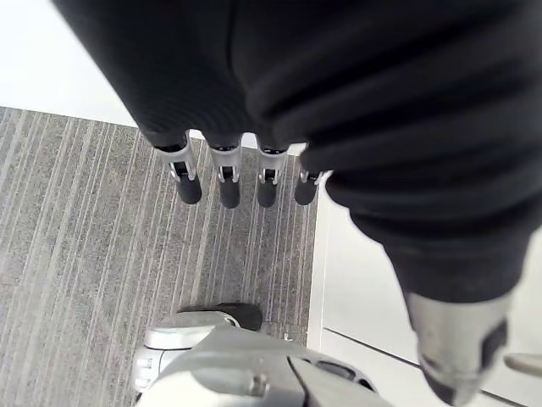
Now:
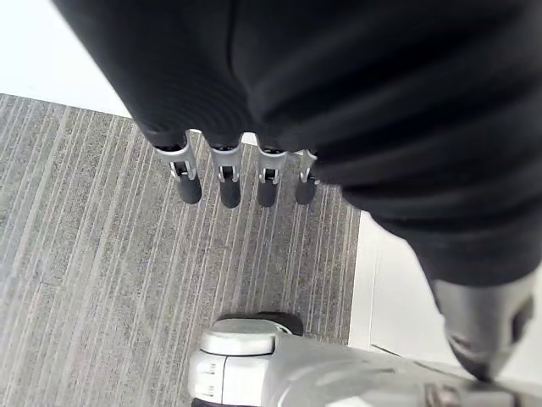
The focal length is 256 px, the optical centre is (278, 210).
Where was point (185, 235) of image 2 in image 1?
[142, 231]
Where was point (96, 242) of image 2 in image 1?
[52, 241]
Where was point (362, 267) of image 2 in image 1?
[319, 255]
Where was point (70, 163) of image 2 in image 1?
[27, 165]
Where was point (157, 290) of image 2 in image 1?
[114, 286]
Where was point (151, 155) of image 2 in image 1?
[107, 154]
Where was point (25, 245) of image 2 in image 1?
out of view
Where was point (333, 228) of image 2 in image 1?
[291, 219]
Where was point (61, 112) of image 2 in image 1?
[17, 116]
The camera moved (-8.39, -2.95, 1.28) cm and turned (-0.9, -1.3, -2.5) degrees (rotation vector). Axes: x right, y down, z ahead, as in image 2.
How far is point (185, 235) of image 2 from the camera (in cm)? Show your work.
Same point in image 1: (142, 231)
Lens distortion: small
Without the rotation = (142, 231) rotated by (0.9, 1.3, 2.5) degrees = (149, 221)
Parallax in x = 149 - 185 = -36 px
Pixels from centre = 149 - 278 = -129 px
Depth = (focal length × move right - pixels from centre × move ahead) / parallax = (256 × (-8.39) - (-129) × 1.28) / (-36) = (-2147.84 - (-165.12)) / (-36) = -1982.72 / (-36) = 55.1 cm
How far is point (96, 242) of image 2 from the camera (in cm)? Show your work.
Same point in image 1: (52, 241)
Lens distortion: small
Without the rotation = (52, 241) rotated by (0.9, 1.3, 2.5) degrees = (61, 227)
Parallax in x = 61 - 96 = -35 px
Pixels from centre = 61 - 278 = -217 px
Depth = (focal length × move right - pixels from centre × move ahead) / parallax = (256 × (-8.39) - (-217) × 1.28) / (-35) = (-2147.84 - (-277.76)) / (-35) = -1870.08 / (-35) = 53.4 cm
